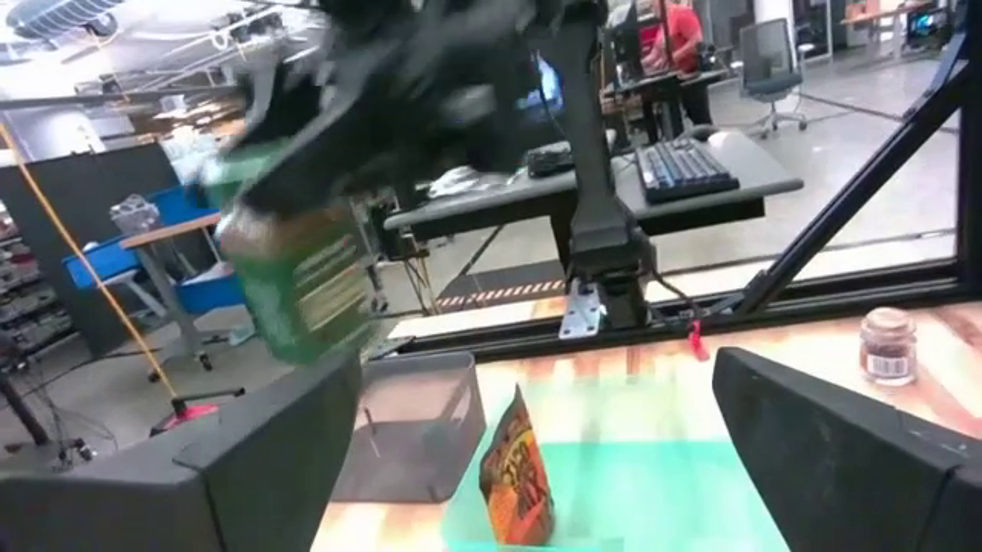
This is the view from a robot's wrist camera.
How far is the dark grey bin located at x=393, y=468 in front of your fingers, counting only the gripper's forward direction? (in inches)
The dark grey bin located at x=393, y=468: 10.6 in.

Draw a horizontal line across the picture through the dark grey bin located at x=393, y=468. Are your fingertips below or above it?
The fingertips appear above the dark grey bin located at x=393, y=468 in the picture.

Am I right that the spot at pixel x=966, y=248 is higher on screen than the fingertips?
Yes.

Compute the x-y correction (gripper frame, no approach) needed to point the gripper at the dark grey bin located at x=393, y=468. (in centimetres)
The sideways and vertical offset from the gripper's axis to the dark grey bin located at x=393, y=468 is 10.4 cm left and 25.9 cm down.

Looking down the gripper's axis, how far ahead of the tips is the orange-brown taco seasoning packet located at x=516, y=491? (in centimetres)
The orange-brown taco seasoning packet located at x=516, y=491 is 18.7 cm ahead.

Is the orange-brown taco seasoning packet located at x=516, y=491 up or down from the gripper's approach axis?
In the gripper's own frame, pointing straight at the orange-brown taco seasoning packet located at x=516, y=491 requires the gripper to move down.

